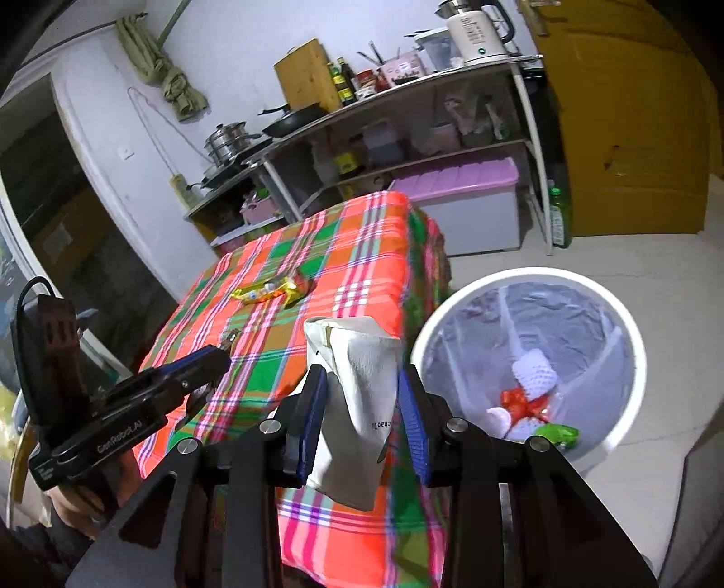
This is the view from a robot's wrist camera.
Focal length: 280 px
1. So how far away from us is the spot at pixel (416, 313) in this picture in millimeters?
330 mm, roughly.
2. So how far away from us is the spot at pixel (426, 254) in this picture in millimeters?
460 mm, roughly.
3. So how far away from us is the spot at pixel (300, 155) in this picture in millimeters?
1220 mm, roughly.
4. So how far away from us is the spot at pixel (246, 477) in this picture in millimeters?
55 mm, roughly.
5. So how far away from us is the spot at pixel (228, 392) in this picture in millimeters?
294 mm, roughly.
